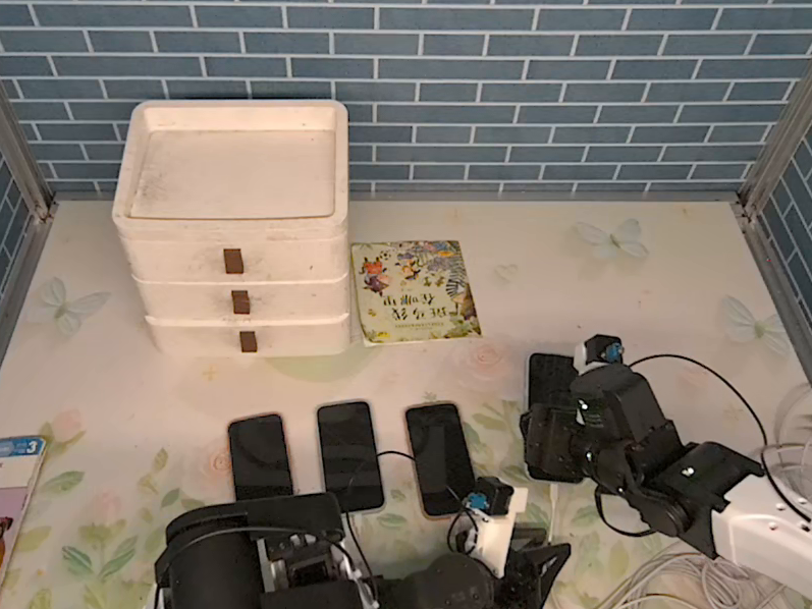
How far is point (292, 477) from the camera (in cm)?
91.7
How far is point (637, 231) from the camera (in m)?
1.198
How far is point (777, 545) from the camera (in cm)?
54.0
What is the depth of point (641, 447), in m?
0.645
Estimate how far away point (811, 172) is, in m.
1.130
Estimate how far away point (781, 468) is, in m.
0.923
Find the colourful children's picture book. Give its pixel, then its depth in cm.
(412, 290), 111.2 cm
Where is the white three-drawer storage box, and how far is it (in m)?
(231, 218), 0.864 m
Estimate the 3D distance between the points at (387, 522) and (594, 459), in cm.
28.7
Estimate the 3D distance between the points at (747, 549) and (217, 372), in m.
0.672
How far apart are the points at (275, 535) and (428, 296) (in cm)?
61.8
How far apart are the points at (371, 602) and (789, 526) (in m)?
0.334
